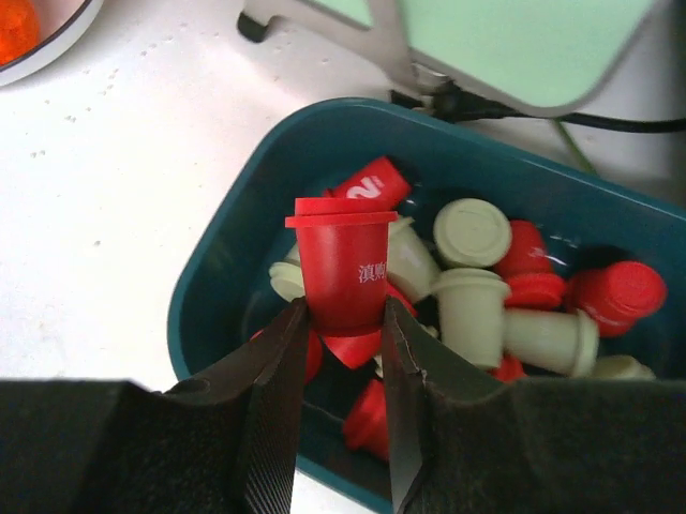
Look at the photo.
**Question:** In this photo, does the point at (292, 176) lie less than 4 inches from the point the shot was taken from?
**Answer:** No.

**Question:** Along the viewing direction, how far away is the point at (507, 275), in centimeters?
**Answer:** Approximately 21.0 centimeters.

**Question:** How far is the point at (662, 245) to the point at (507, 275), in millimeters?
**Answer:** Approximately 69 millimeters.

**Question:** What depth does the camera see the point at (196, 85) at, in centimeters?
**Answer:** Approximately 29.3 centimeters.

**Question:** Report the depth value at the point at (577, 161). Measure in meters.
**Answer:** Approximately 0.262 meters.

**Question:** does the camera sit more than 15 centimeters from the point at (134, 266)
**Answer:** Yes.

